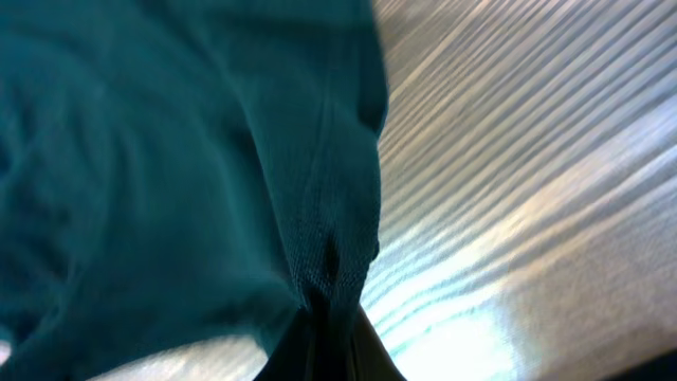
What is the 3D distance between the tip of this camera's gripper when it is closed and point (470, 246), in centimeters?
16.1

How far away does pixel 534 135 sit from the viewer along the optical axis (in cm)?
20.2

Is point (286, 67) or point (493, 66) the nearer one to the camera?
point (493, 66)

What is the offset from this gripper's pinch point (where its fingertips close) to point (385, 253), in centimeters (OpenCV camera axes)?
(3.7, 1.2, 15.5)

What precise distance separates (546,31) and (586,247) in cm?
12.9

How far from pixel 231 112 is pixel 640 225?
269 millimetres

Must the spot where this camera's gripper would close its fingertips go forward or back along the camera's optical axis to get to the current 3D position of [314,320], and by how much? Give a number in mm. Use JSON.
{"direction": "back", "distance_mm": 17}

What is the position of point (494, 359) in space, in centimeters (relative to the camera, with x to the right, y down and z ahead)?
(11.3, 12.0, 24.0)

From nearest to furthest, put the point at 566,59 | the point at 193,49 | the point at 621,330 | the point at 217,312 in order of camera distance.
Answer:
1. the point at 566,59
2. the point at 621,330
3. the point at 193,49
4. the point at 217,312

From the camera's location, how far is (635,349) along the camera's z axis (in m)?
0.21

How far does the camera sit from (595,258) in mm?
206

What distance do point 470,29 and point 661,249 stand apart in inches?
6.57

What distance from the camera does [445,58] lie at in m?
0.21

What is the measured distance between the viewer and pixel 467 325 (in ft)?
0.79

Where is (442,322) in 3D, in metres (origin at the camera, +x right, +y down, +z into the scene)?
(0.078, 0.096, 0.247)

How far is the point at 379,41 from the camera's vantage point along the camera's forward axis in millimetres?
219

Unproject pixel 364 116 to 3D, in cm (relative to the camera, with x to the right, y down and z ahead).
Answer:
(2.0, -4.9, 23.2)

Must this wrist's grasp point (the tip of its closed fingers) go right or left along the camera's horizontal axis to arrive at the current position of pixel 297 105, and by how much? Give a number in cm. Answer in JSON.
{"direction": "left", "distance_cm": 2.5}

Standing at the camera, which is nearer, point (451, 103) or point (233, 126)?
point (451, 103)

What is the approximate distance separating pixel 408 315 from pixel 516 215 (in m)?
0.10

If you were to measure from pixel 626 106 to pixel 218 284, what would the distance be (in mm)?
312

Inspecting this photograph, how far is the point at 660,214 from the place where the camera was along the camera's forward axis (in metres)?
0.19

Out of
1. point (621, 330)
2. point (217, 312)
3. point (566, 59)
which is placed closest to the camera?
point (566, 59)

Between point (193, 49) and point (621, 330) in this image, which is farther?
point (193, 49)

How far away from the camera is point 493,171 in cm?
21.3

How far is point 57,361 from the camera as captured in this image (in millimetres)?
343
